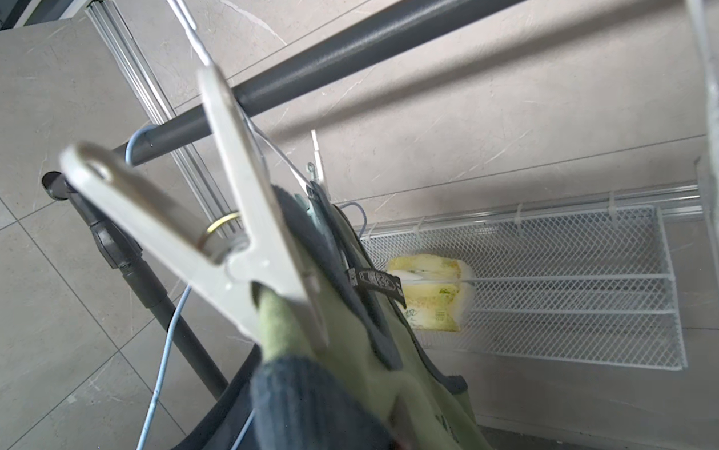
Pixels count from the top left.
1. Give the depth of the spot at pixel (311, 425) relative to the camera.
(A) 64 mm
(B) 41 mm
(A)
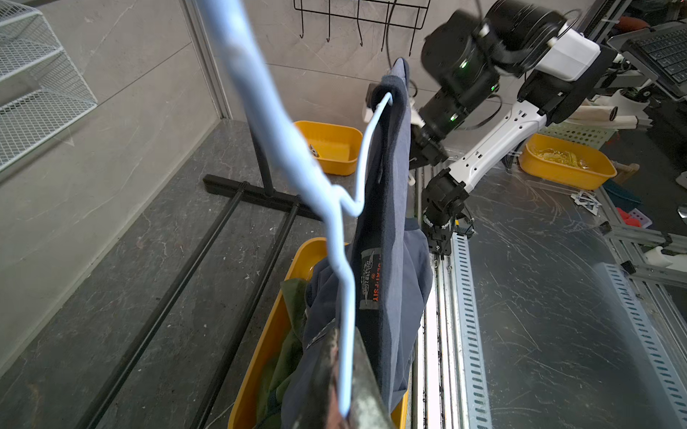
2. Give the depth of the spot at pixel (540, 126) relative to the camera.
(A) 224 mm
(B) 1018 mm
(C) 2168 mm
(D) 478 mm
(D)
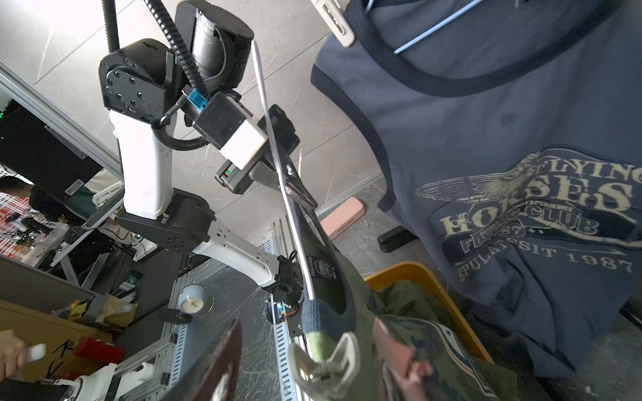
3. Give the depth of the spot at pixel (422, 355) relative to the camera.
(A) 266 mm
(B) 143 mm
(A)
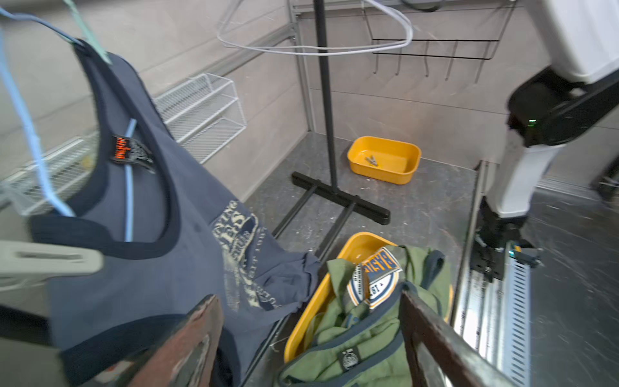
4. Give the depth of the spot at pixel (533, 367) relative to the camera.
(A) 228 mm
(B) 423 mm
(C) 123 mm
(B)
